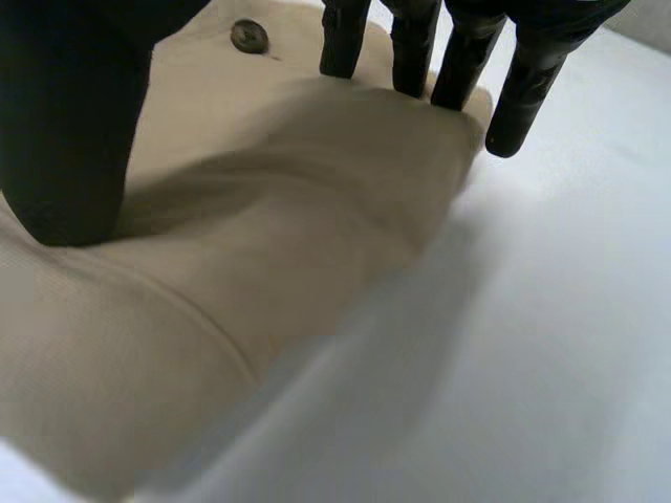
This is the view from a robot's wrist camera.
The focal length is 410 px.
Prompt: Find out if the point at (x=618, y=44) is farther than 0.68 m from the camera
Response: No.

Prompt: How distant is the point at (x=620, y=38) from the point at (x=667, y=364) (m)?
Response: 0.532 m.

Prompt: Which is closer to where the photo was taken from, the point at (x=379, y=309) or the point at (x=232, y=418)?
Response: The point at (x=232, y=418).

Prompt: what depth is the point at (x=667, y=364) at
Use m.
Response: 0.159 m.

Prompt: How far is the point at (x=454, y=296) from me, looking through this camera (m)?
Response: 0.170 m.

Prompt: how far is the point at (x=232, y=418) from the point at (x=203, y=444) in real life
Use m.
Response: 0.011 m.

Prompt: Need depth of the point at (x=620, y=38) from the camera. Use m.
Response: 0.520 m.

